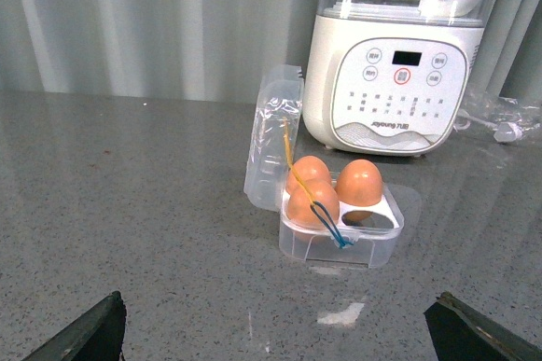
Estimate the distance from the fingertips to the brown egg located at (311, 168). 24.4cm.
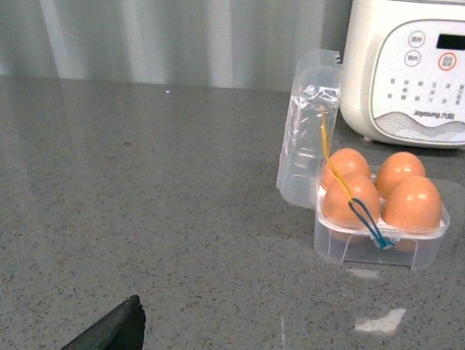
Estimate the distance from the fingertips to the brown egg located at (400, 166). 26.0cm.
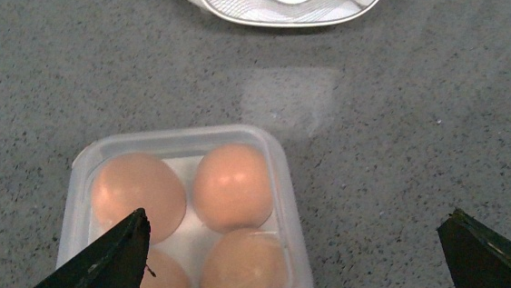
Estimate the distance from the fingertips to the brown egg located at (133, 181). 8.5cm.
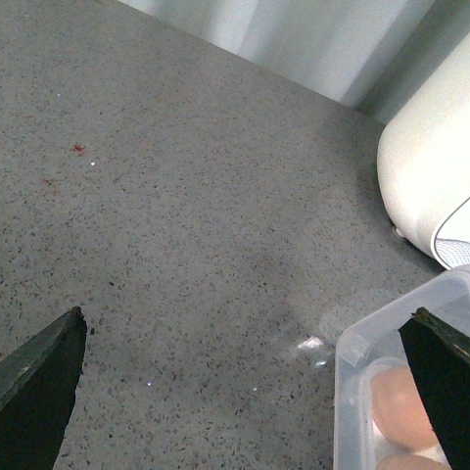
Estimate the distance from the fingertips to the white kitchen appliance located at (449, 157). 28.5cm.
